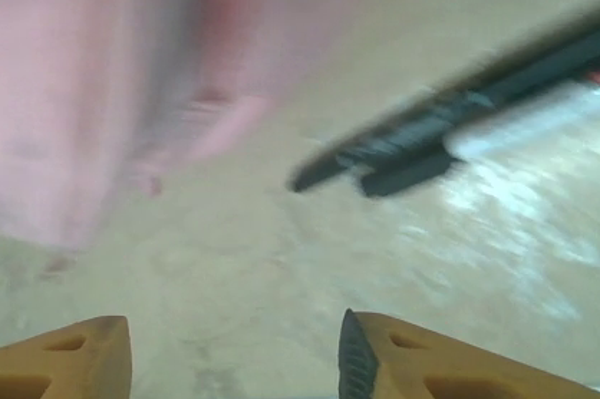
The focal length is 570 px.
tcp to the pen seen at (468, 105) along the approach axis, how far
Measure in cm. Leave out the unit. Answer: 9.8
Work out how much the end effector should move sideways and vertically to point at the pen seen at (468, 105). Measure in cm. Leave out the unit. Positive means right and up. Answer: 7.3, 0.0
